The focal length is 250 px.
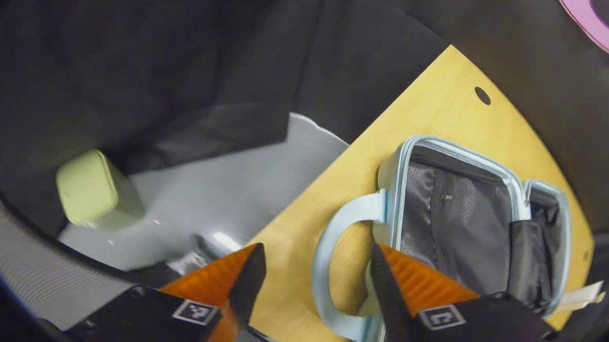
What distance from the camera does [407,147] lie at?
21.4 cm

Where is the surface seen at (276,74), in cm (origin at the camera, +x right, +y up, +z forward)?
(-8.5, 31.5, 66.7)

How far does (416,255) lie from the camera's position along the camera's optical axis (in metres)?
0.20

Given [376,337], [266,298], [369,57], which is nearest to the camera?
[376,337]

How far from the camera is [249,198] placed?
0.83 metres

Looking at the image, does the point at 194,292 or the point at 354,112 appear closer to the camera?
the point at 194,292

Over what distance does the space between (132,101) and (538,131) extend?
1.04 metres

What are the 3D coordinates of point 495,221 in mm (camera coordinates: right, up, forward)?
(231, -77, 233)

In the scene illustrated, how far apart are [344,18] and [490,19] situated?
1.342ft

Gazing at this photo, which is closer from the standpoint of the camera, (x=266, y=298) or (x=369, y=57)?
(x=266, y=298)

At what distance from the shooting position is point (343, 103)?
35.12 inches

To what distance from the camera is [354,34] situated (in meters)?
0.61

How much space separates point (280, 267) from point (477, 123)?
45.1cm

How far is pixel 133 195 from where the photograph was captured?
0.65 m

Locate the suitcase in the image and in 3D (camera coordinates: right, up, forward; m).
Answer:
(465, 224), at (0.172, -0.071, 0.223)

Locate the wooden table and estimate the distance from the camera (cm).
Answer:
(434, 100), 37.3 cm

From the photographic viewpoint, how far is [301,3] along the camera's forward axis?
467 mm

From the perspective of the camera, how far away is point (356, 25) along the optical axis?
0.58 meters

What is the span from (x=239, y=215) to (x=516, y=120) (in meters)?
0.90
